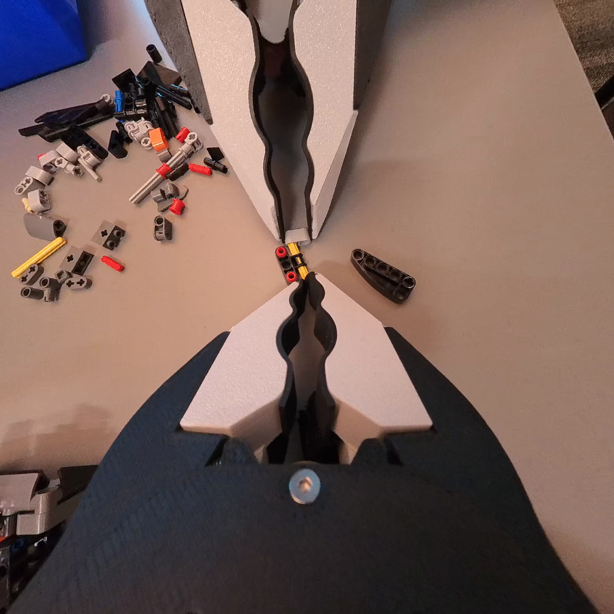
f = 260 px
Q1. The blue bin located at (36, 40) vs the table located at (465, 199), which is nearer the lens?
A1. The table is nearer the lens.

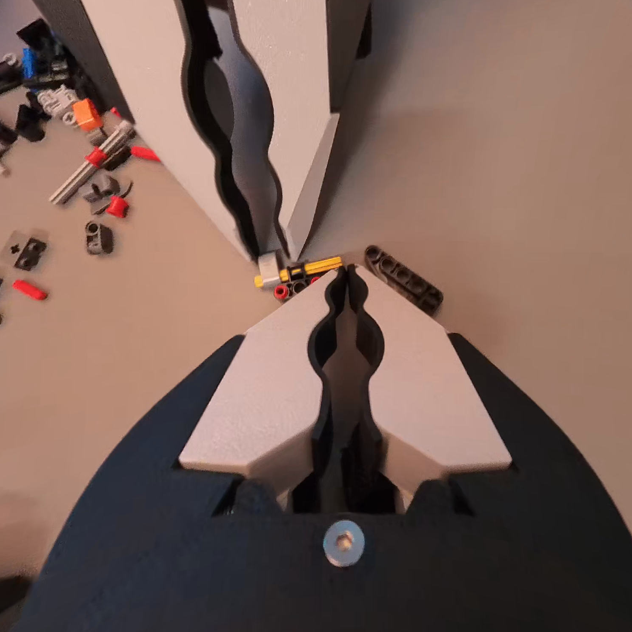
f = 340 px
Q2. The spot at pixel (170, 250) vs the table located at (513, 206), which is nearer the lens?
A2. The table located at (513, 206) is nearer the lens.

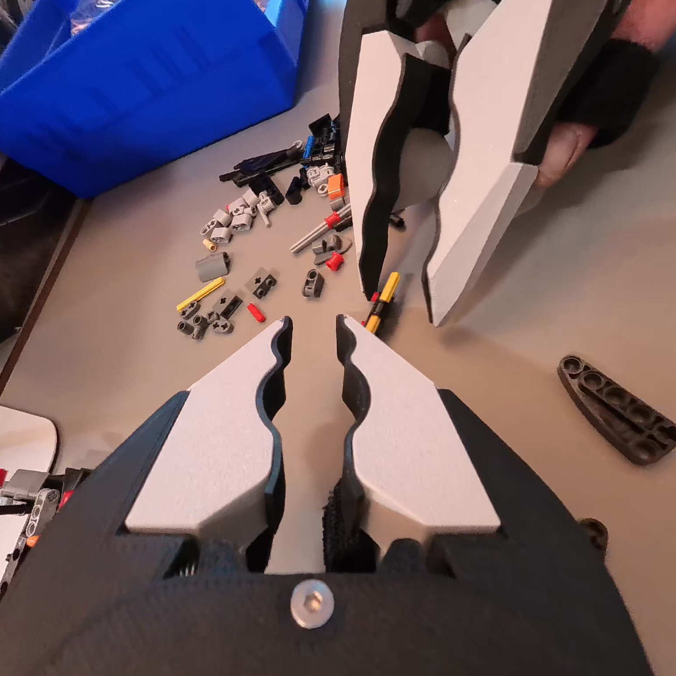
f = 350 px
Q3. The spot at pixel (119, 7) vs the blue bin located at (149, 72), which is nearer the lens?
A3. The spot at pixel (119, 7) is nearer the lens.

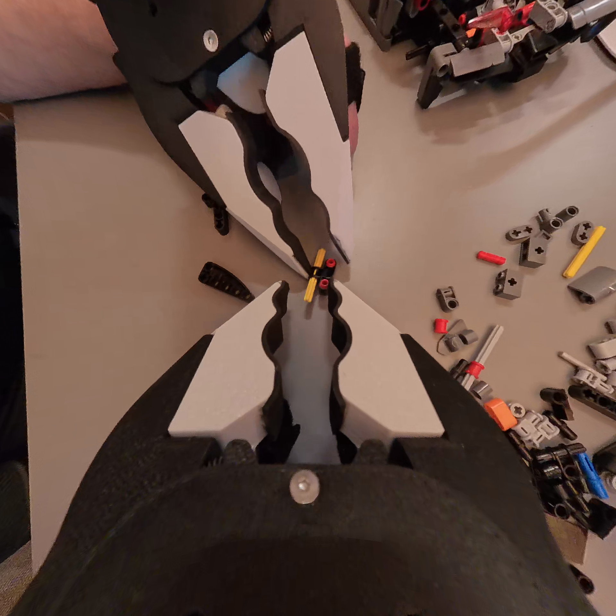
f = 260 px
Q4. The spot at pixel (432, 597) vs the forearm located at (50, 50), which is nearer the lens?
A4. The spot at pixel (432, 597) is nearer the lens.

